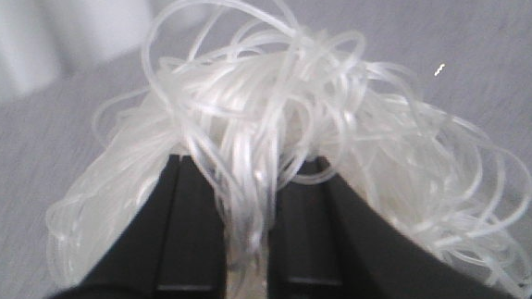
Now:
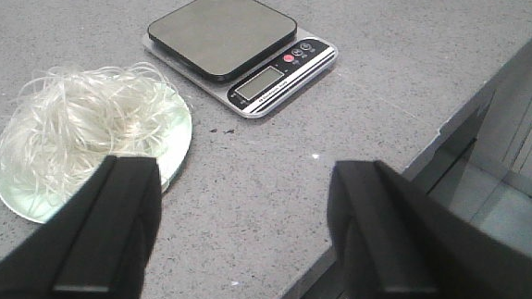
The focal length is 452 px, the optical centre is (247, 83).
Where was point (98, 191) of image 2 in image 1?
on the gripper
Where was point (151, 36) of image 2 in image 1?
hidden
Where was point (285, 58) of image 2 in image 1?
out of view
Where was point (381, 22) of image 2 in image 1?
out of view
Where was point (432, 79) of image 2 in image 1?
out of view
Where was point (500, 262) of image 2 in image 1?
on the gripper
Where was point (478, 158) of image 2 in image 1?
out of view
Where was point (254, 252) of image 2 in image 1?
out of view
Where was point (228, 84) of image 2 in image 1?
out of view
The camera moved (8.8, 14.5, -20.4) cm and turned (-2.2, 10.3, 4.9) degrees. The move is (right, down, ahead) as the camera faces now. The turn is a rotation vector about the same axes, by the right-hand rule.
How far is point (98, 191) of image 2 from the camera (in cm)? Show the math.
In image 1: it moves with the camera, so can't triangulate
Depth ≈ 9.6 cm
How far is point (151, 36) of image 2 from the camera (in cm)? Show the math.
In image 1: hidden, so can't triangulate
Depth ≈ 52.8 cm
